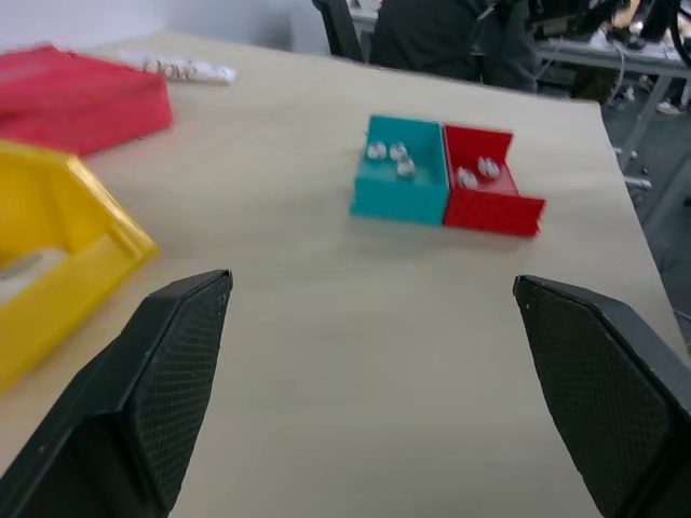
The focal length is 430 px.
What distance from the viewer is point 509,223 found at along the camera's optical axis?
14.21 inches

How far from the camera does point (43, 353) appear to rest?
20.6cm

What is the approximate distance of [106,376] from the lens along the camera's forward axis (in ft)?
0.198

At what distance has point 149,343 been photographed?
0.065 meters

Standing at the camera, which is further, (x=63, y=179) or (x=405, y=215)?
(x=405, y=215)

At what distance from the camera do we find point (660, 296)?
32.3 centimetres

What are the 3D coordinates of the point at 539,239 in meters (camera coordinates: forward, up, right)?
(0.370, 0.019, 0.170)

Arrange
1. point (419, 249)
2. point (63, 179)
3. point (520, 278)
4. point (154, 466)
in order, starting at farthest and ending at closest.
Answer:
point (419, 249) → point (63, 179) → point (520, 278) → point (154, 466)

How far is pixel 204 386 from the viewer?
82mm

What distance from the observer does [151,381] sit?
62mm

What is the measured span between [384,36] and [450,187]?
840 mm

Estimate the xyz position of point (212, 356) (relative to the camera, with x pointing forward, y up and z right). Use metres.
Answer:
(0.087, -0.020, -0.027)

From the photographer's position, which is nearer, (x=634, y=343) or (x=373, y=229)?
(x=634, y=343)

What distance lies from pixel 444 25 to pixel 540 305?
105.5cm

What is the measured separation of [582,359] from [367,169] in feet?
1.284

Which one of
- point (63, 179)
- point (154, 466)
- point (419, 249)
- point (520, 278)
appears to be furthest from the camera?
point (419, 249)

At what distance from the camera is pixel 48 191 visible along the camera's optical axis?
0.255 meters

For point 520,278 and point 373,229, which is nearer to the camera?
point 520,278

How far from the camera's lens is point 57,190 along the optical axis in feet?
0.828

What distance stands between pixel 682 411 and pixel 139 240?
263 millimetres

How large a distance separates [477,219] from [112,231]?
0.276 m

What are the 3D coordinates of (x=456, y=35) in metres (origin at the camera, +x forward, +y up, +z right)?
(0.970, 0.524, 0.256)

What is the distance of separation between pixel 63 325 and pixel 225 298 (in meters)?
0.169
